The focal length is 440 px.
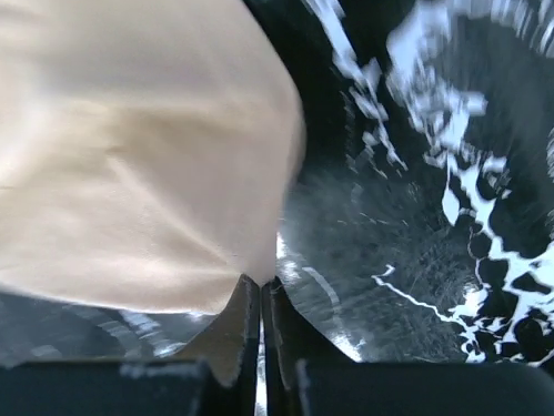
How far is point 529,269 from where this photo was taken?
18.9 centimetres

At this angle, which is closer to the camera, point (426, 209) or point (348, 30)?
point (348, 30)

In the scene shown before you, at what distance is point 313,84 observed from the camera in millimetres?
167

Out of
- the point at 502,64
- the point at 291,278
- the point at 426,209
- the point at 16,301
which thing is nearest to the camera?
the point at 502,64

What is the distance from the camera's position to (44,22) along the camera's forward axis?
16.4cm

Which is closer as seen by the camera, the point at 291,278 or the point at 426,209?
the point at 426,209

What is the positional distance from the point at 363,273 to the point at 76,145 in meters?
0.138

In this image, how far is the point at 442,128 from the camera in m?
0.168

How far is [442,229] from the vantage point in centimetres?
18.6

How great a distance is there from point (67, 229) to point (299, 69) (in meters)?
0.131

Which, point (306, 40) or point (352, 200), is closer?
point (306, 40)

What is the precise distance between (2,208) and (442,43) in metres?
0.202

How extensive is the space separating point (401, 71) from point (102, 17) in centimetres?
11.1

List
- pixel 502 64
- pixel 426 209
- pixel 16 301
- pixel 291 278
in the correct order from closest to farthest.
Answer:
pixel 502 64 → pixel 426 209 → pixel 291 278 → pixel 16 301

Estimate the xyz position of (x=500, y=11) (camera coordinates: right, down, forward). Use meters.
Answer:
(0.074, -0.065, 0.148)

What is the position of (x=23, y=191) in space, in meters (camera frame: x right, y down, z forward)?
(-0.116, -0.008, 0.196)

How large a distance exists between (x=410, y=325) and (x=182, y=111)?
0.146 m

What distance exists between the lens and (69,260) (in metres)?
0.212

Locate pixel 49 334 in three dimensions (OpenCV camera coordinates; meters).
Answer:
(-0.136, 0.075, 0.251)

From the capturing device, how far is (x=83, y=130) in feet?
0.576

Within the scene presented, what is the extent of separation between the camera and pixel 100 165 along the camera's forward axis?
186 millimetres

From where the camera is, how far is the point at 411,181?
0.179 m

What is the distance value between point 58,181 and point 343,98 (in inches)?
5.08
